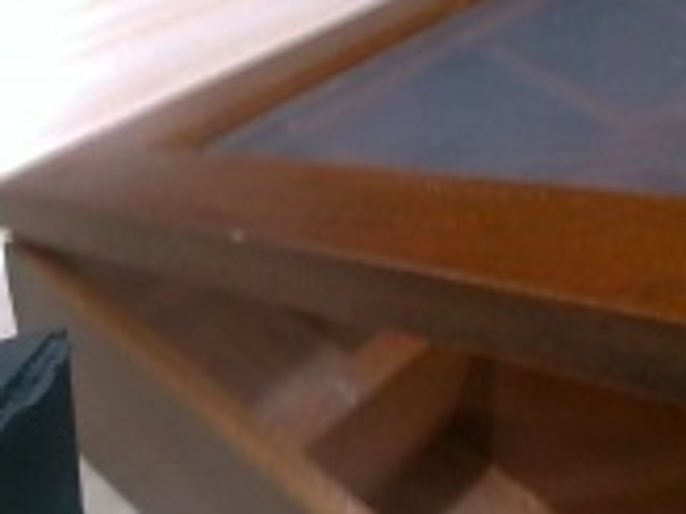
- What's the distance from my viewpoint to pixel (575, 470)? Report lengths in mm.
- Roughly 185 mm from the viewpoint.
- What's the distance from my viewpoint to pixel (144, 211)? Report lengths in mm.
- Roughly 136 mm from the viewpoint.
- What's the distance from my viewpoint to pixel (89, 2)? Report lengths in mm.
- Roughly 328 mm from the viewpoint.
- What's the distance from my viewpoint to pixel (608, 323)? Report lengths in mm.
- Roughly 86 mm from the viewpoint.
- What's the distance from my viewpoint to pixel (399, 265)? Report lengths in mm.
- Roughly 102 mm from the viewpoint.
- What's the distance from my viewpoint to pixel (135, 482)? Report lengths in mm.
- Roughly 177 mm from the viewpoint.
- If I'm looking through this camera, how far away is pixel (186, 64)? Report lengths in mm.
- About 307 mm.
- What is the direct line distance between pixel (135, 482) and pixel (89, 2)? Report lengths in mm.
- Looks like 209 mm.
